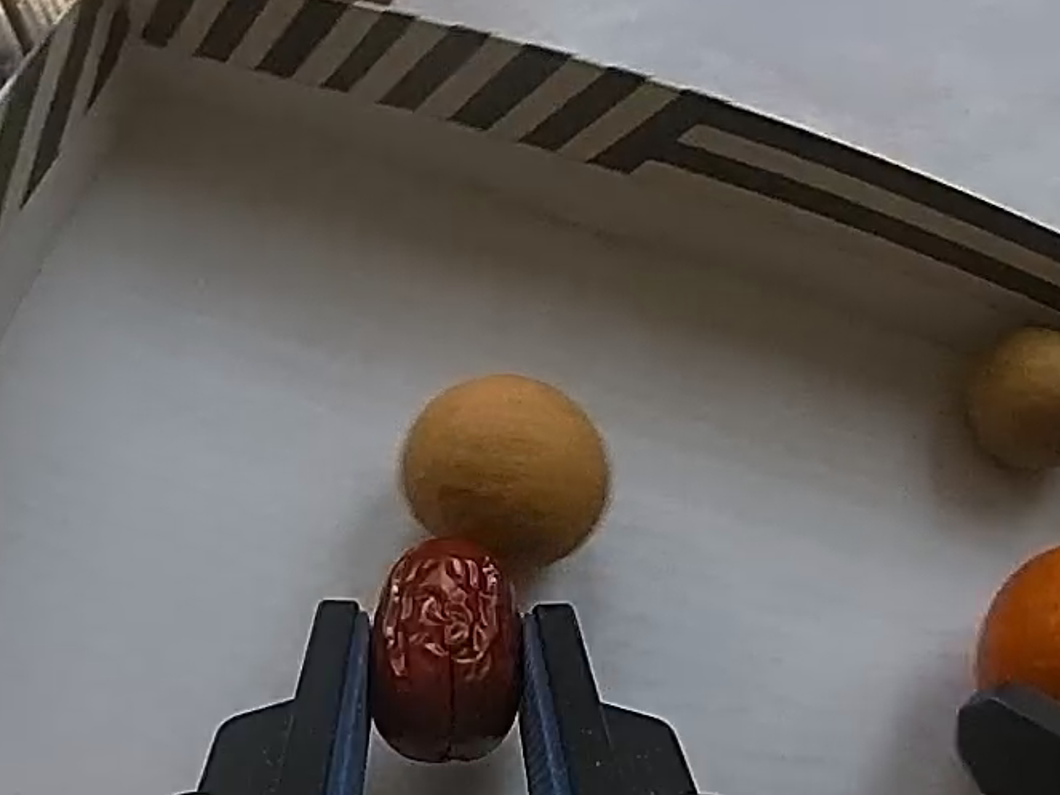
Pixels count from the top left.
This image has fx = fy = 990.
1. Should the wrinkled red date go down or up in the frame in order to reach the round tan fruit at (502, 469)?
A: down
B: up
B: up
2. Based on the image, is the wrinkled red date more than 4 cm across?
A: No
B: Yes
A: No
